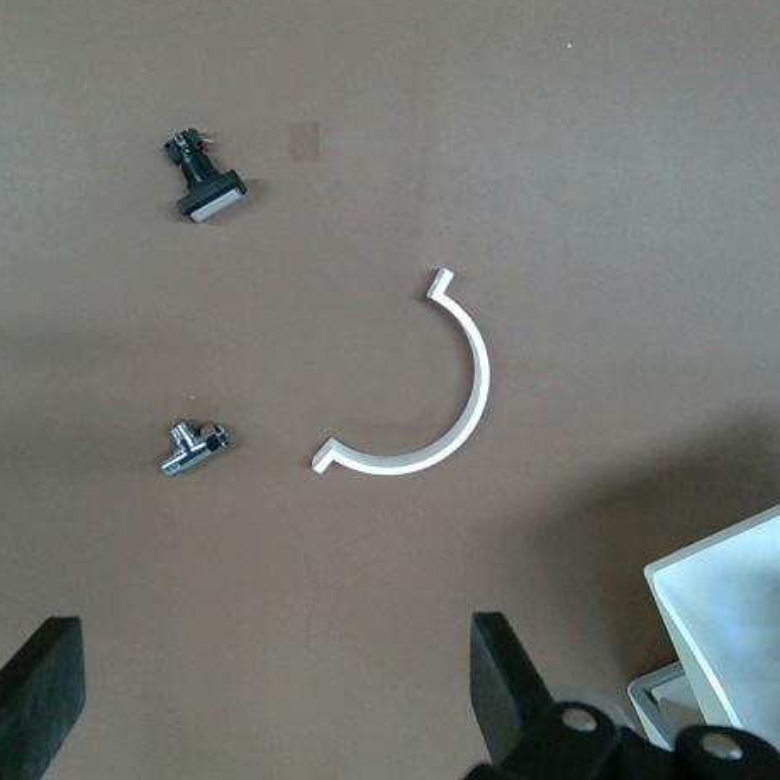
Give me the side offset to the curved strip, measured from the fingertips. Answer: right 2.0 cm
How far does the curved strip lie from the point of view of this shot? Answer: approx. 54.1 cm
